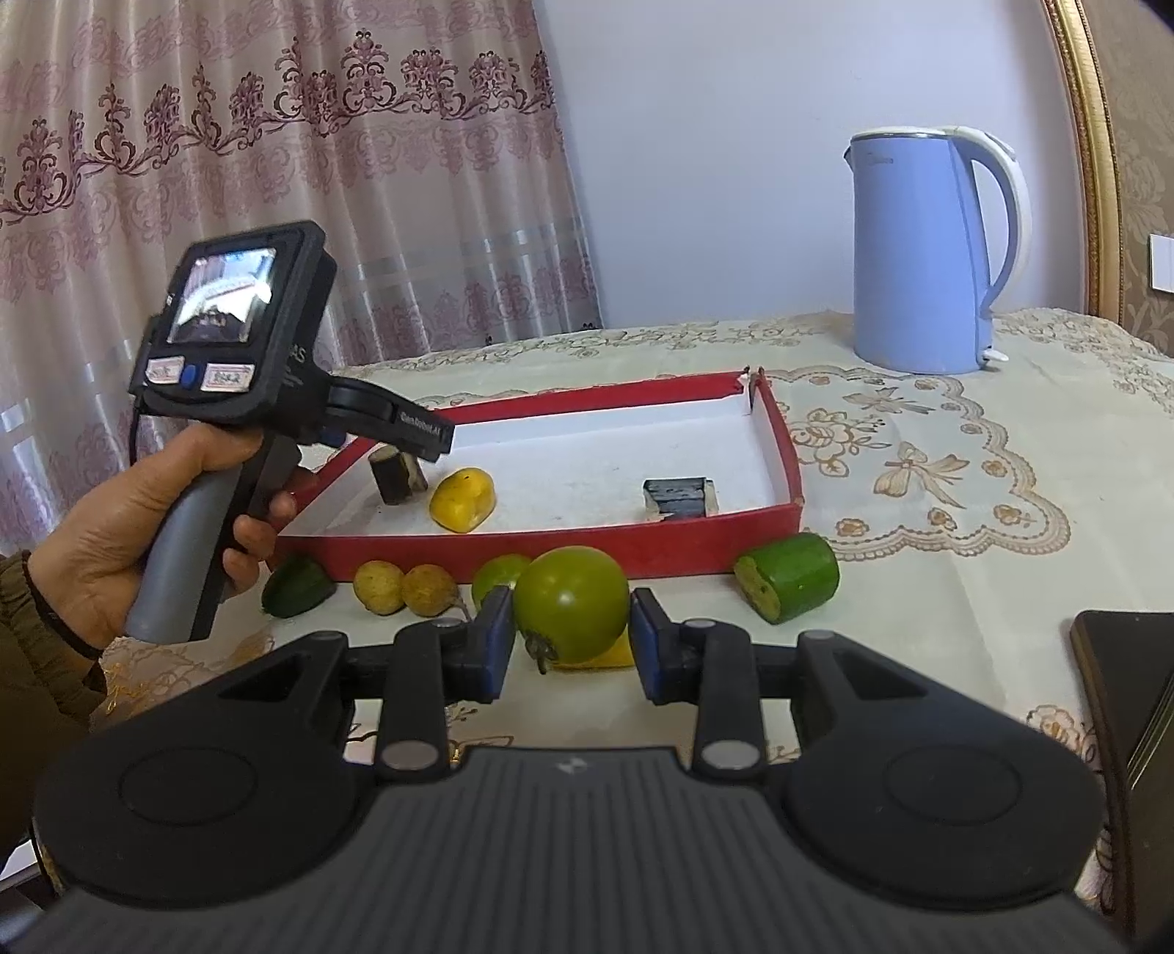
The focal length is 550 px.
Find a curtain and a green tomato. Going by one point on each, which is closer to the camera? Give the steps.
Curtain: pixel (293, 184), depth: about 88.7 cm
Green tomato: pixel (572, 605), depth: about 13.0 cm
Compare the depths: 13.0 < 88.7
Closer: green tomato
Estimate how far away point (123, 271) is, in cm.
69.0
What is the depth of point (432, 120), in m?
1.060
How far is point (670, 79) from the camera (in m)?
1.056
